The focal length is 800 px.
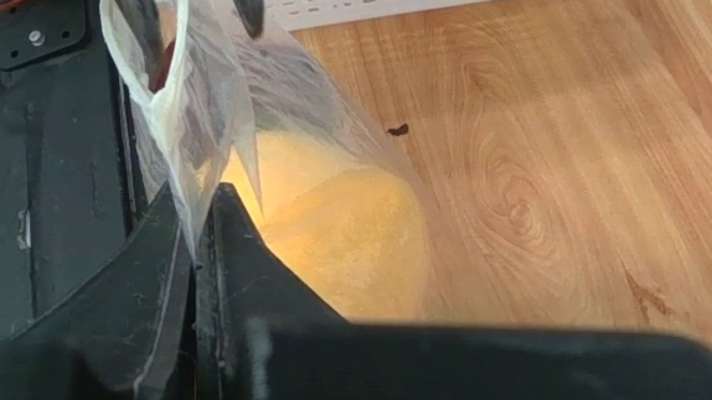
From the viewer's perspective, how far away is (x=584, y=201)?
41.1cm

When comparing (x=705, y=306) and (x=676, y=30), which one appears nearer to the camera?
(x=705, y=306)

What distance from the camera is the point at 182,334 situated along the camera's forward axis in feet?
0.28

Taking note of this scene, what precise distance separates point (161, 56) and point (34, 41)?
416 mm

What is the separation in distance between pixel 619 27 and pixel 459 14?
8.2 centimetres

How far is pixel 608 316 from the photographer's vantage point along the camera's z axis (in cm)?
39.0

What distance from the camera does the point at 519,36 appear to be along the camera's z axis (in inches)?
17.77

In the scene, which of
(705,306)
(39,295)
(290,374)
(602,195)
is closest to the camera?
(290,374)

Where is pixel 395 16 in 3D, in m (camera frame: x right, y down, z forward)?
(0.022, -0.108, 0.473)

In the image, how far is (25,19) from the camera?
522mm

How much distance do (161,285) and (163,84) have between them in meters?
0.05

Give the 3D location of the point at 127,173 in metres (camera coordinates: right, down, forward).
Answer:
(-0.138, -0.015, 0.470)

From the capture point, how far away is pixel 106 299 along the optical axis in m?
0.09

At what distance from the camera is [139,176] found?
472 mm

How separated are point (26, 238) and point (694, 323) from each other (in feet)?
1.13

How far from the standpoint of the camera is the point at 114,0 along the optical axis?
143 millimetres
